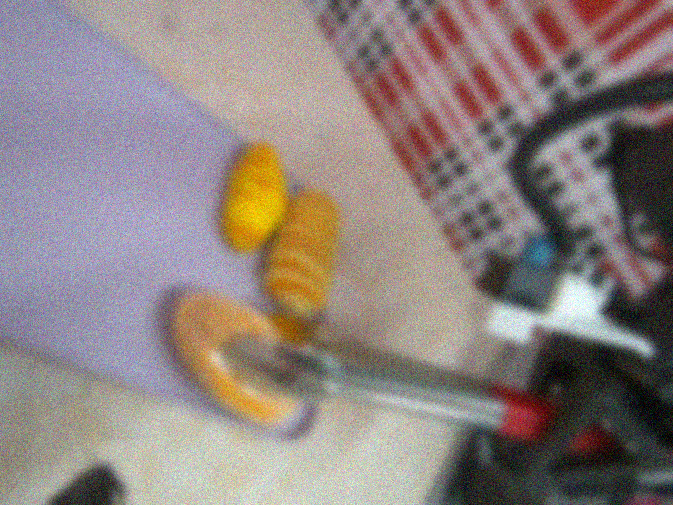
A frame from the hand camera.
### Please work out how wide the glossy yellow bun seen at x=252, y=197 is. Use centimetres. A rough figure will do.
6 centimetres

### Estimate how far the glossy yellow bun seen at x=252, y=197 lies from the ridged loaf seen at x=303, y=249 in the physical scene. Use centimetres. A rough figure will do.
6 centimetres

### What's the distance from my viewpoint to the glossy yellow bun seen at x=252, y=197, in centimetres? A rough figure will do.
34 centimetres

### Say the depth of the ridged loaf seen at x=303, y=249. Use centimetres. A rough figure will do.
35 centimetres

